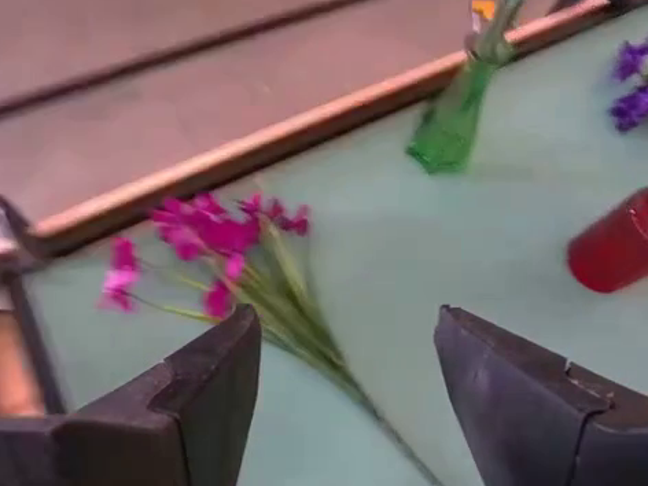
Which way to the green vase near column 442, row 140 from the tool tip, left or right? Right
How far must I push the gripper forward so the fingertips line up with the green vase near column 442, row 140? 32.2 centimetres
